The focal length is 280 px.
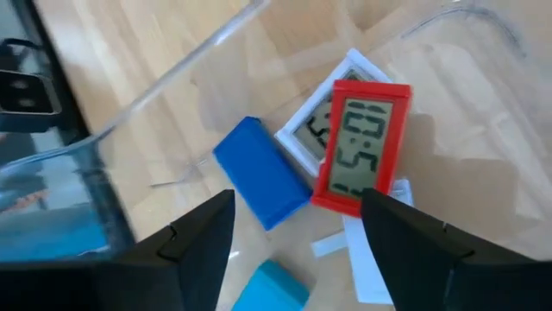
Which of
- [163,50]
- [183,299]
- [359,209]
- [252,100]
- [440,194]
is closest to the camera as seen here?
[183,299]

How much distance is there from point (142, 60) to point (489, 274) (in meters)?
0.251

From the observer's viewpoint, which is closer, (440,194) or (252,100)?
(440,194)

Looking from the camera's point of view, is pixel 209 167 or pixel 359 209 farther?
pixel 209 167

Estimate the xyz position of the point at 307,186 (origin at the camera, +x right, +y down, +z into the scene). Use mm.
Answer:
(19, 19, 166)

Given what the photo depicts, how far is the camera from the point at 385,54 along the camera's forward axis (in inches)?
6.13

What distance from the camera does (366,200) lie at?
0.336 ft

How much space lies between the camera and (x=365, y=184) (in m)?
0.129

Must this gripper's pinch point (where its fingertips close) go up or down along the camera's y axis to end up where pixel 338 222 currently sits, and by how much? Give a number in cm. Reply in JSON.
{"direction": "down", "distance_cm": 2.3}

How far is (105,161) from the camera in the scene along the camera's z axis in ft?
0.830

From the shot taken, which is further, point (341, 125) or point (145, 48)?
point (145, 48)

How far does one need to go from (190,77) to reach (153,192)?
0.323 ft

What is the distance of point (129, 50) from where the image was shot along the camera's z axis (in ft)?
0.764

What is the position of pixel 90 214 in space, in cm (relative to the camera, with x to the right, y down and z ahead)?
(-17.2, 5.6, 26.1)

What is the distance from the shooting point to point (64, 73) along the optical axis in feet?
0.886

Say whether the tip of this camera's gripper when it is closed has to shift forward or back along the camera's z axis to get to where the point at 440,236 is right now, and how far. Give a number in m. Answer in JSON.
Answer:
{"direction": "back", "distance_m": 0.042}

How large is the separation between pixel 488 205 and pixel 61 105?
33.4 centimetres

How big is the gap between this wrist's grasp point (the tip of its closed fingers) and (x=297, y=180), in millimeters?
52

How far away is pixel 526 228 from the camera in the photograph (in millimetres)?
135

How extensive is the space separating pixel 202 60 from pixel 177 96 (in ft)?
0.112

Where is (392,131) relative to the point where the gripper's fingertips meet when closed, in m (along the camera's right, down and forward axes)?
(0.042, -0.029, 0.014)

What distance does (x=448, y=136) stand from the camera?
0.479ft

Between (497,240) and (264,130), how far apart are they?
137mm

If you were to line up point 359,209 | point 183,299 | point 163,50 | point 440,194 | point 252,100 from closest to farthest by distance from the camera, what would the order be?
point 183,299 < point 359,209 < point 440,194 < point 252,100 < point 163,50

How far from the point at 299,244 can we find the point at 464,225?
0.093 meters

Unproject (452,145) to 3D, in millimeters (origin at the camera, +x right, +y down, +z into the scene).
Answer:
(93, -5, 145)

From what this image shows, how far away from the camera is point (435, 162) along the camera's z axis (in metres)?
0.149
